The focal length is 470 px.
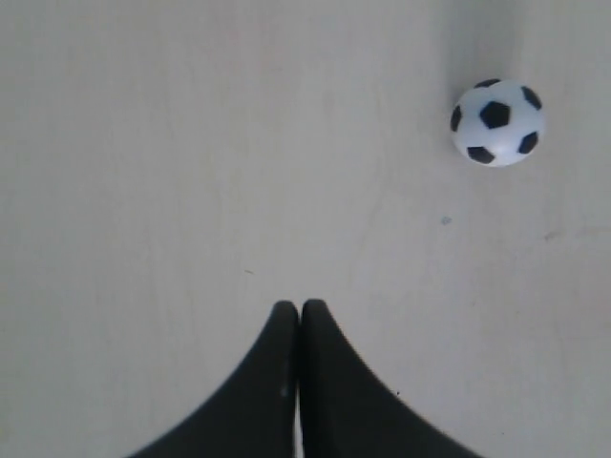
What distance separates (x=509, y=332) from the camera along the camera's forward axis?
0.751 ft

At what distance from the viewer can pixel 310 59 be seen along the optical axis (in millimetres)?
203

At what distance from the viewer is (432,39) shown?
20.6 centimetres

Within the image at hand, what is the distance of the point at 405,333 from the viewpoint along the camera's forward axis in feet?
0.737

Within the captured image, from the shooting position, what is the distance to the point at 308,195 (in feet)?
0.693

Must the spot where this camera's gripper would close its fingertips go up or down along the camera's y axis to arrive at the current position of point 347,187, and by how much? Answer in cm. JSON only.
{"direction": "up", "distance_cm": 4.2}

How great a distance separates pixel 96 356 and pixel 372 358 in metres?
0.127

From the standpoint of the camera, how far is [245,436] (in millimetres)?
63

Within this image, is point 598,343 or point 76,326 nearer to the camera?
point 76,326

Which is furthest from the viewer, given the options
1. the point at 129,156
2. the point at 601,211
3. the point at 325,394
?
the point at 601,211

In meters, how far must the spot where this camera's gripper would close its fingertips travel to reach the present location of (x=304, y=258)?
0.096

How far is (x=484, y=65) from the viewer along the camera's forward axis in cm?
21.0

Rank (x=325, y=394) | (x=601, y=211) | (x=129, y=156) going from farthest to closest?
(x=601, y=211)
(x=129, y=156)
(x=325, y=394)

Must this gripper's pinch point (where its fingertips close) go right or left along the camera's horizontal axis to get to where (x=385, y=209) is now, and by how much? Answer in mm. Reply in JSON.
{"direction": "right", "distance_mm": 38}

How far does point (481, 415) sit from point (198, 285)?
0.502ft

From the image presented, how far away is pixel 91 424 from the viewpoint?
0.717 feet

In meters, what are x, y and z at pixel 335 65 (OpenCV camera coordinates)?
(0.014, -0.063, 0.204)

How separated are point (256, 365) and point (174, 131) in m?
0.141

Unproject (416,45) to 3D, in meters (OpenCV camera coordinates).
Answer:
(0.049, -0.072, 0.206)

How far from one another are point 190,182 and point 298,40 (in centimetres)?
7.7

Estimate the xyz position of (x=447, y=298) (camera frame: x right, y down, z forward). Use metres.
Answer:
(0.068, 0.042, 0.224)

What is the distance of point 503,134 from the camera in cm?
18.0

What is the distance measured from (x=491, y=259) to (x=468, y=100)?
0.078m

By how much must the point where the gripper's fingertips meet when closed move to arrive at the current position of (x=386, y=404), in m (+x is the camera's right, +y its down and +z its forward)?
(0.013, -0.002, -0.047)

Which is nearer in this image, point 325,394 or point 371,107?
point 325,394

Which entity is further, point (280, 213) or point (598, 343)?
point (598, 343)
